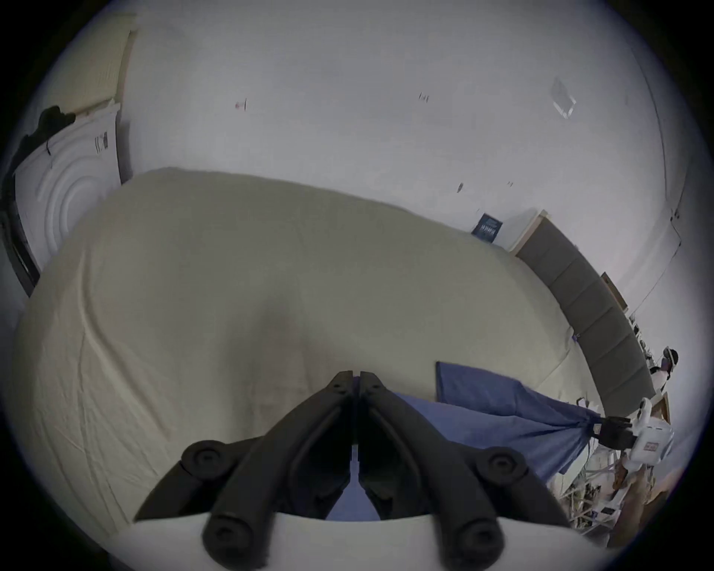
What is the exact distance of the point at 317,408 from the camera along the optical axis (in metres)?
0.075

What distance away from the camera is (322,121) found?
1.999ft

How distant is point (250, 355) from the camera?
0.880ft

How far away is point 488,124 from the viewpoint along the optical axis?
0.601m

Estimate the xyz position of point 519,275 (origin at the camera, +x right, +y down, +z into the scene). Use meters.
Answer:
(0.783, -0.052, 0.822)

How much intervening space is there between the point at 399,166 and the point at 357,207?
0.278 metres

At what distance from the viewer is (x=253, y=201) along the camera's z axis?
21.77 inches

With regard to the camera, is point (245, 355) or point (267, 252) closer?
point (245, 355)

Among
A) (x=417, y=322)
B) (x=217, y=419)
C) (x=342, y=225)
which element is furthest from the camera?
(x=342, y=225)

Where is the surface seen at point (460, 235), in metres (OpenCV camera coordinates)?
(0.487, -0.243, 0.905)

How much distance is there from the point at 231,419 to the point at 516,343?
0.680 meters

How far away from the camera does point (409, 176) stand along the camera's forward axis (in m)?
0.795

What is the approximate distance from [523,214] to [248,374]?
1.421 meters

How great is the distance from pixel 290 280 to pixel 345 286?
0.110m

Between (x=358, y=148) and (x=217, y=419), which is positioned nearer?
(x=217, y=419)

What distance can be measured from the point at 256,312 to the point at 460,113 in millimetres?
967

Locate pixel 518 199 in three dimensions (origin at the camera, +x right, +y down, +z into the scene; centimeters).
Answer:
(88.0, -47.7, 87.0)

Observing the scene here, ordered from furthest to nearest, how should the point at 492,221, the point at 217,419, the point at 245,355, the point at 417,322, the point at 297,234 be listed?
the point at 492,221 → the point at 297,234 → the point at 417,322 → the point at 245,355 → the point at 217,419

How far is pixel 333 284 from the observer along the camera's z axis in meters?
0.418

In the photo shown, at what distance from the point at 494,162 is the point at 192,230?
117.1cm

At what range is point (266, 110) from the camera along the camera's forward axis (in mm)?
544

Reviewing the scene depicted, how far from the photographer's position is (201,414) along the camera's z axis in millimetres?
188

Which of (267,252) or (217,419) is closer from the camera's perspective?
(217,419)
